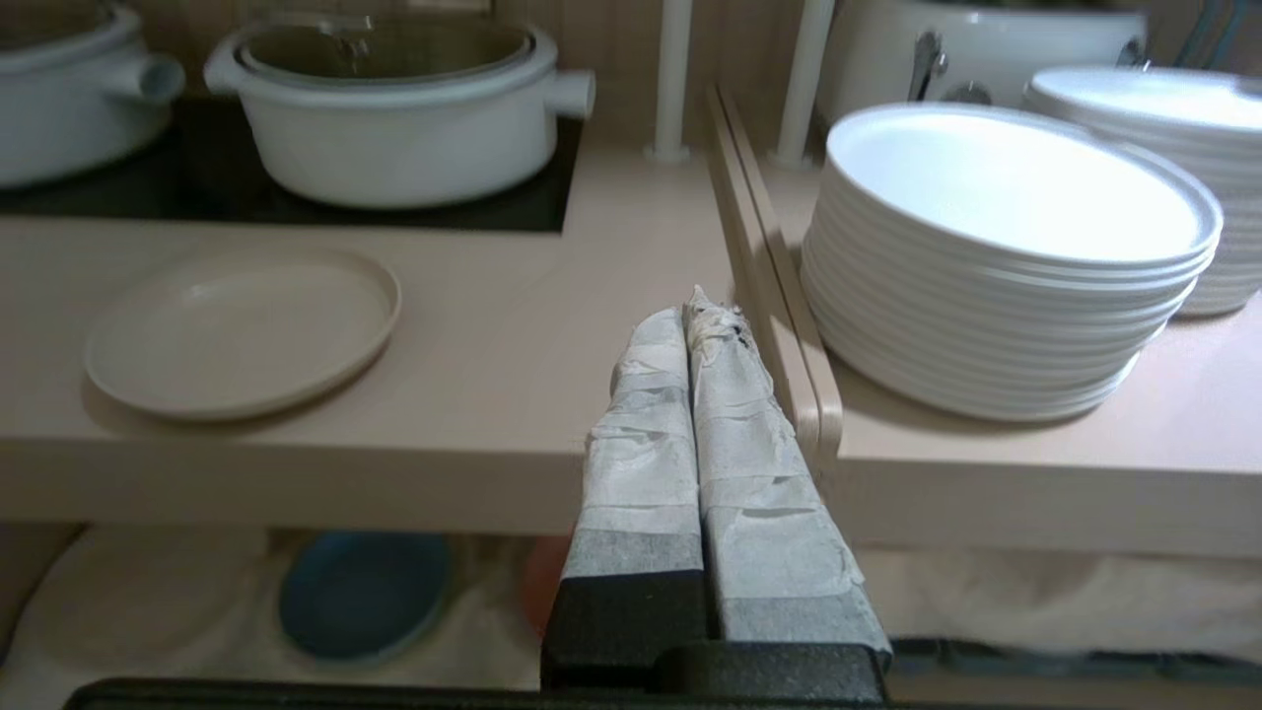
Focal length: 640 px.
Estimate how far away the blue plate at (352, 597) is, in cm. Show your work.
Actual size ≈ 19.4 cm
Opposite edges: (280, 597), (442, 597)
Apparent size = 442 − 280 = 162 px
Distance from the camera = focal length × actual size / apparent size = 640 × 19.4 / 162 = 76.6 cm
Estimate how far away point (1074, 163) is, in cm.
44.6
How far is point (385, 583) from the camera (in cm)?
75.7
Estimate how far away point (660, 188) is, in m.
0.666
